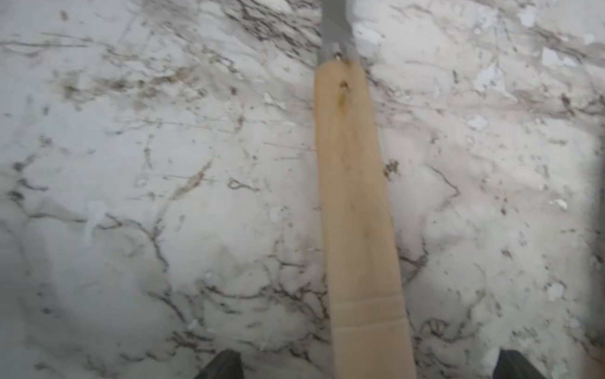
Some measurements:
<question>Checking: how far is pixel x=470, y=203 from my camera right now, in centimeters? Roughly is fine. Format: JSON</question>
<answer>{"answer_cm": 11}</answer>
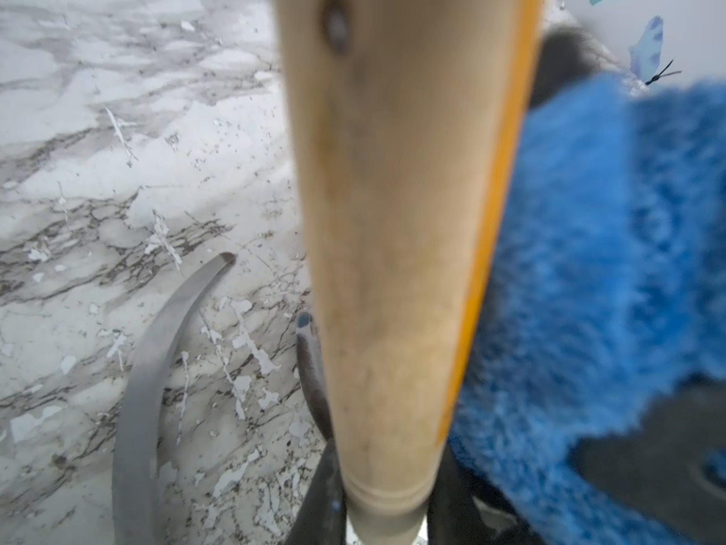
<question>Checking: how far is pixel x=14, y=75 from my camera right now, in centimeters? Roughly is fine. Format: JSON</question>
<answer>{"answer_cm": 20}</answer>
